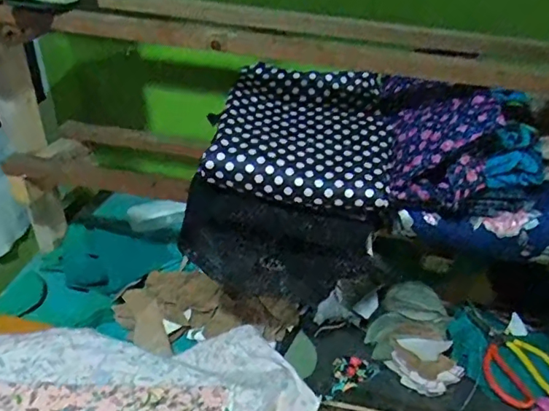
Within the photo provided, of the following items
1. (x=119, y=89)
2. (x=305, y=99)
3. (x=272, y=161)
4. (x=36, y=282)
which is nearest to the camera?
(x=272, y=161)

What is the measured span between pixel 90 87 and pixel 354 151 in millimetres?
722

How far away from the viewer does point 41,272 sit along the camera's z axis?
971mm

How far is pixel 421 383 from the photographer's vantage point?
0.77 meters

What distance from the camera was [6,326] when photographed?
29.21 inches

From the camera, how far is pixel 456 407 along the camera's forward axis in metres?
0.75

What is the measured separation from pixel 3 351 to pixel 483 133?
0.68 meters

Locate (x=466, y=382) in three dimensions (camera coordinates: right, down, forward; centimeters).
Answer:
(29.0, 26.7, 77.0)

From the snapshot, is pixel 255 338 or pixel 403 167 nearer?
pixel 403 167

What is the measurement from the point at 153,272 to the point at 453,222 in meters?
0.55

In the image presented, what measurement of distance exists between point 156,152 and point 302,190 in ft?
1.34

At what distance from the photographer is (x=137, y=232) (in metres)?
1.10

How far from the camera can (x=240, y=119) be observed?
69.0 centimetres

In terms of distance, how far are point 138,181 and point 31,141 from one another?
0.21 m

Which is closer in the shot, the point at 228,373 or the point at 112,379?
the point at 112,379

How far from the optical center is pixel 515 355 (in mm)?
810

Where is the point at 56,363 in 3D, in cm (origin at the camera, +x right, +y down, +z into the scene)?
(-29.1, 21.2, 68.3)

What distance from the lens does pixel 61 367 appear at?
67.9cm

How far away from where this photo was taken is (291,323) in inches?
33.74

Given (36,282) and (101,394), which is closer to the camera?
(101,394)

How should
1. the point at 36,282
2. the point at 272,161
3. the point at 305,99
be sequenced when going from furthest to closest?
the point at 36,282 → the point at 305,99 → the point at 272,161

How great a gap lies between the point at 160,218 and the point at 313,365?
436 mm

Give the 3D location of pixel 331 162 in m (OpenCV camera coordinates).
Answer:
(0.071, -0.053, 0.640)
